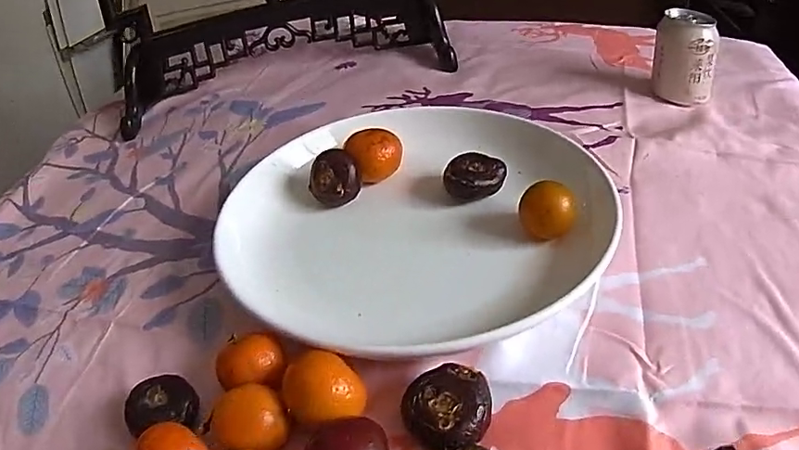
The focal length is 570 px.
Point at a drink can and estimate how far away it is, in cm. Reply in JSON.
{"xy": [688, 56], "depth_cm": 48.1}
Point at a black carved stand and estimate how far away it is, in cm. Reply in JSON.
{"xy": [278, 40], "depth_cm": 59.1}
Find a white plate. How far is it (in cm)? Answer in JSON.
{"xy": [399, 290], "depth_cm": 32.6}
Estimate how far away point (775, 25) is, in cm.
98.4
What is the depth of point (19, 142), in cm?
109.0
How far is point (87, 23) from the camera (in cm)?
120.4
